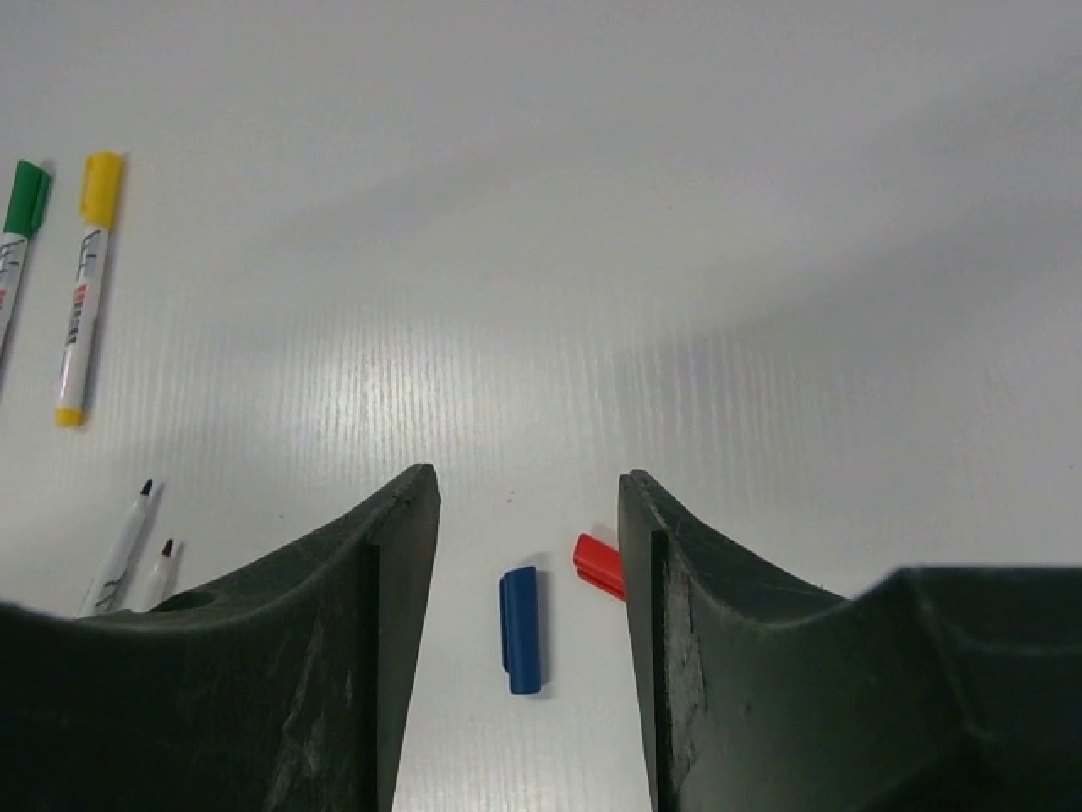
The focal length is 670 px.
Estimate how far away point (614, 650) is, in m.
0.225
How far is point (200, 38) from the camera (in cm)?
34.5
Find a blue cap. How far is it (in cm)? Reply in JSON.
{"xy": [519, 633], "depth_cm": 22.7}
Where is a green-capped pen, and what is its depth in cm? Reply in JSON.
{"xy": [31, 185], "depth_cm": 34.5}
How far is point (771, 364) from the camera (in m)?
0.232
